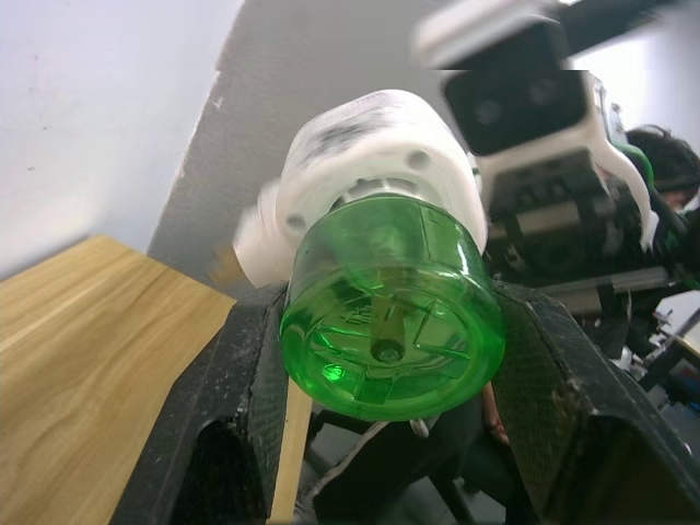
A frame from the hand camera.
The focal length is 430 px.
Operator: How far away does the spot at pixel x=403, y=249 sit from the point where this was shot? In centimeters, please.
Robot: The camera is 7.9cm from the spot at pixel x=403, y=249.
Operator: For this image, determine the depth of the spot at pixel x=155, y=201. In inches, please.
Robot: Approximately 26.3in.
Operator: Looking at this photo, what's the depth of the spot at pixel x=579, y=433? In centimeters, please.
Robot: Its depth is about 5.9cm.
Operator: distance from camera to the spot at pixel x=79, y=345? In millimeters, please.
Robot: Depth: 335mm.
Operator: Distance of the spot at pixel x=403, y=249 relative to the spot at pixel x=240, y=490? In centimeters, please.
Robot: I'd say 4.7cm.
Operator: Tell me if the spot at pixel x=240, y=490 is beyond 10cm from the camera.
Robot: no
